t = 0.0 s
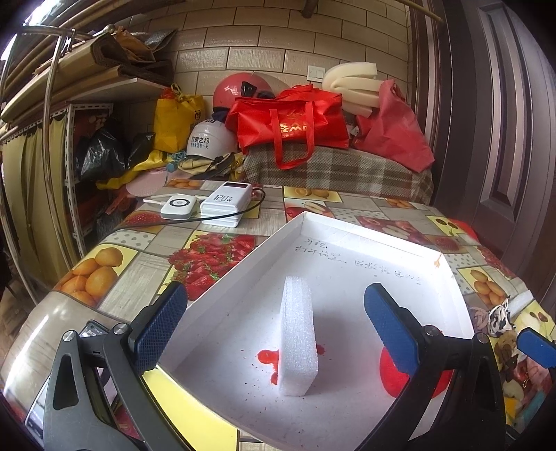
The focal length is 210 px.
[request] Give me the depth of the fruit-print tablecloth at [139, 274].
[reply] Around 21.9 cm.
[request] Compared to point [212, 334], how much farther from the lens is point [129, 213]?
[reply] Around 55.2 cm.
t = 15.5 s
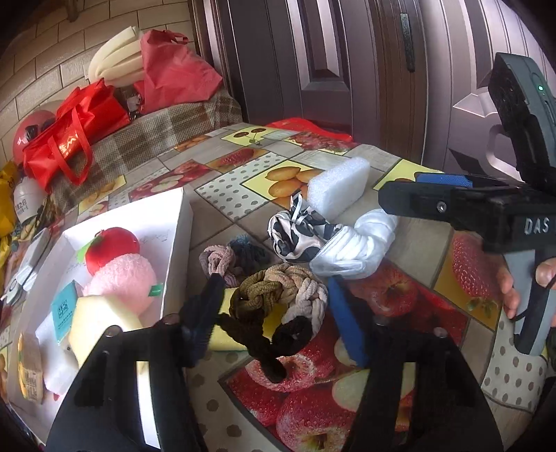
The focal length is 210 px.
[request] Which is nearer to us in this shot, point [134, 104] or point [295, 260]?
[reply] Point [295, 260].
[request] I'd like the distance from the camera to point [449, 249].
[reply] Around 16.2 cm.
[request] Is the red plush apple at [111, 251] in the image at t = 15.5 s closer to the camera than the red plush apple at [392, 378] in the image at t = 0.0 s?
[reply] No.
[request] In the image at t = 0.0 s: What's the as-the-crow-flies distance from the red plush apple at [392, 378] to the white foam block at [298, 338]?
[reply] Around 10.4 cm.
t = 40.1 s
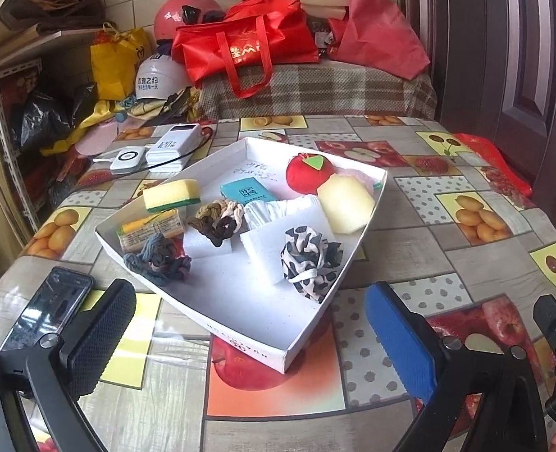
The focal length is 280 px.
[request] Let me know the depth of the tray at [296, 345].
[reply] Around 18.1 cm.
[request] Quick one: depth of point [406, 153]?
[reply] Around 50.4 cm.
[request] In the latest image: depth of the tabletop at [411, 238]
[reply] Around 31.8 cm.
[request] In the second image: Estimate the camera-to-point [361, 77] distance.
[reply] Around 48.0 cm.
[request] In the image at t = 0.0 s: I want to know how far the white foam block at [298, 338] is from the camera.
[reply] Around 11.8 cm.
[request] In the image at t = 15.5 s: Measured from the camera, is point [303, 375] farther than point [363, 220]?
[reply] No.
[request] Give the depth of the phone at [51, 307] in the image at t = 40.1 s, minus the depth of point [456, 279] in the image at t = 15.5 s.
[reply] 7.3 cm.
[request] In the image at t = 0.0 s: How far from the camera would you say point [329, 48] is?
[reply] Around 75.6 cm.
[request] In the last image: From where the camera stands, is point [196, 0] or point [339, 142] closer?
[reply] Point [339, 142].
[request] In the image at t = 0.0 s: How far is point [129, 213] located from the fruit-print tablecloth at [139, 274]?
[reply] Around 66.1 cm.
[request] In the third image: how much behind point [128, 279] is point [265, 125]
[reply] Around 35.5 cm.
